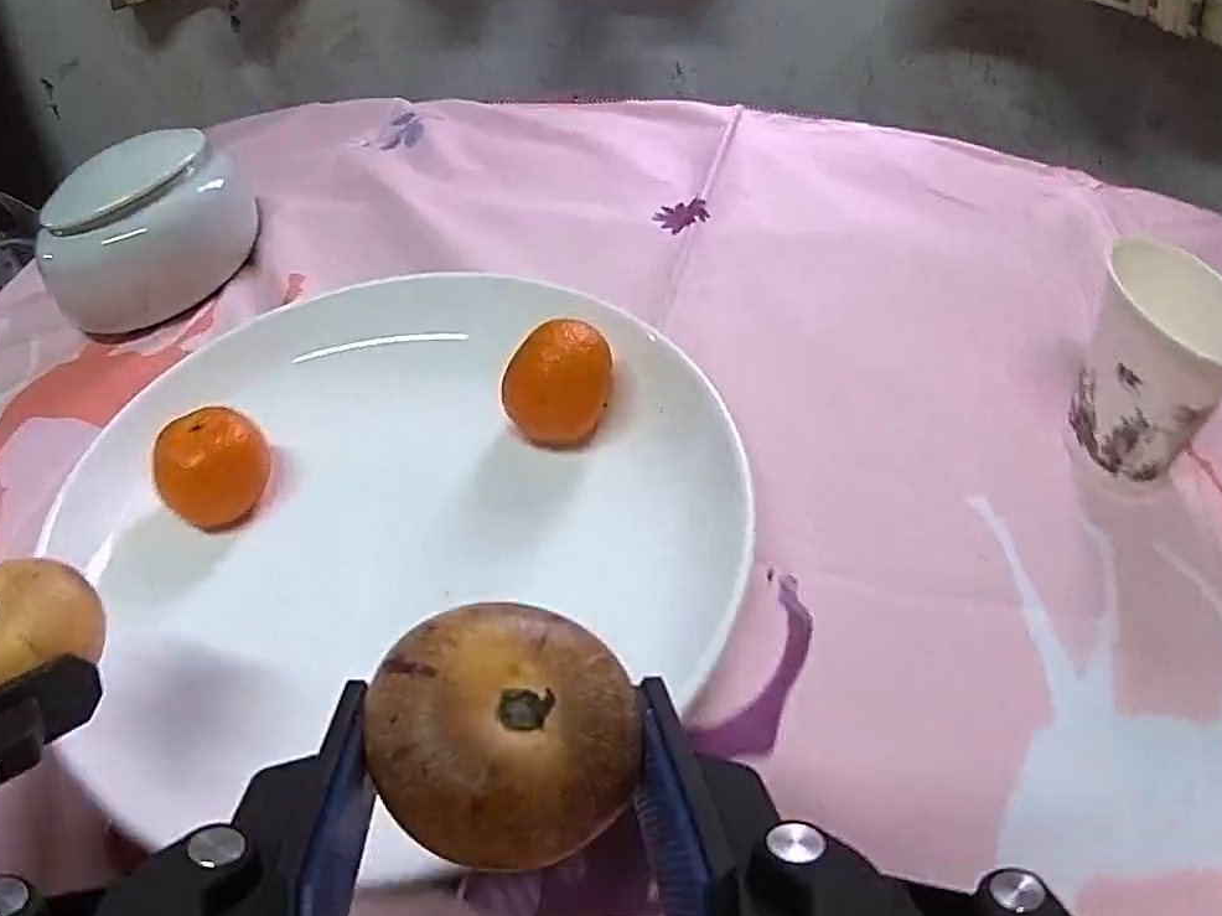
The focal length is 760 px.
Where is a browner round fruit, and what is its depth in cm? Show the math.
Pixel: (506, 733)
Opposite edges: (364, 741), (640, 734)
Size in pixels = sqrt((640 - 364)**2 + (741 - 734)**2) = 276 px
True size ~ 4.0 cm
Depth = focal length * true size / size in pixels = 760 * 4.0 / 276 = 11.0 cm
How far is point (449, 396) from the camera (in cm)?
30.8
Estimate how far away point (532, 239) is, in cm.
37.1
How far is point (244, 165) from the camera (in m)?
0.496
